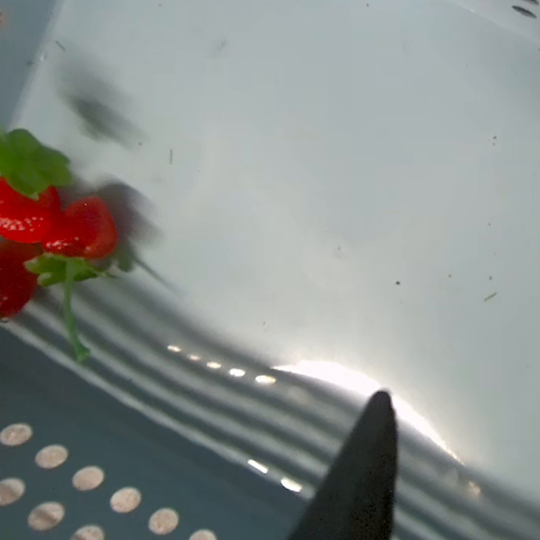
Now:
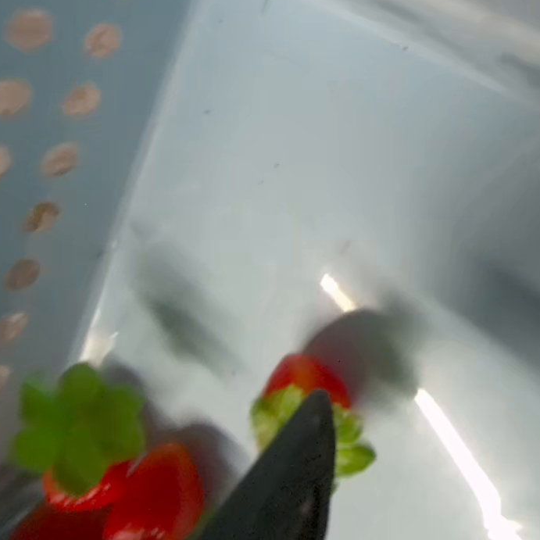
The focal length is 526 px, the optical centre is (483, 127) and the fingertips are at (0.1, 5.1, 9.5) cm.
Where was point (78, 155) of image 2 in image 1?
out of view
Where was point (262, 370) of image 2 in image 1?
[162, 139]
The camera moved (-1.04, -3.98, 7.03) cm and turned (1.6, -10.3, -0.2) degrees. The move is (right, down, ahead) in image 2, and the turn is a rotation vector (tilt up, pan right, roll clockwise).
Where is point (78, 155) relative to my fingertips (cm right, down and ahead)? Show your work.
Same point in image 1: out of view, so can't triangulate
Depth by eye: about 13.1 cm
Right of the camera = (x - centre x) * depth / focal length = (78 - 483) * 13.1 / 526 = -10.1 cm
Down from the camera = (y - centre y) * depth / focal length = (155 - 127) * 13.1 / 526 = 0.7 cm
From the fingertips = (right, down, depth) - fingertips = (-10.1, 0.7, 13.1) - (0.1, 5.1, 9.5) = (-10.2, -4.4, 3.6) cm
Is that point where the fingertips would close? no
